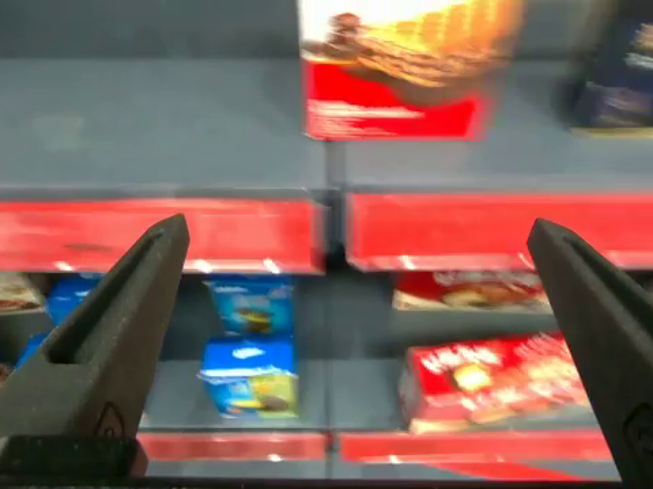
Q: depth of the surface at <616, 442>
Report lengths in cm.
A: 9 centimetres.
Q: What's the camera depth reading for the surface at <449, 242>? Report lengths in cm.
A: 23 centimetres.
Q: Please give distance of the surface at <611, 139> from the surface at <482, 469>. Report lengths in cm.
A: 45 centimetres.
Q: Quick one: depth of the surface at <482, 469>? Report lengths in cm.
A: 55 centimetres.
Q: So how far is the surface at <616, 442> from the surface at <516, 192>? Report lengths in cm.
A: 16 centimetres.
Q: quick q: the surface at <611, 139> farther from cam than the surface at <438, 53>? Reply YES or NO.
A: YES.
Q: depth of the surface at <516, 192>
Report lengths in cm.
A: 22 centimetres.
